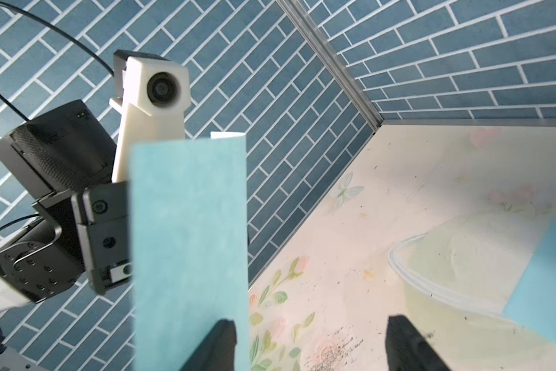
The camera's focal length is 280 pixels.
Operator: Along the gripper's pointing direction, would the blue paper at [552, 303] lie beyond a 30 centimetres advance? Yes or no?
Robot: no
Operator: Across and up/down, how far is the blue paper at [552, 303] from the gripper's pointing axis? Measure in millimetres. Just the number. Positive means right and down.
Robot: (+256, +155)
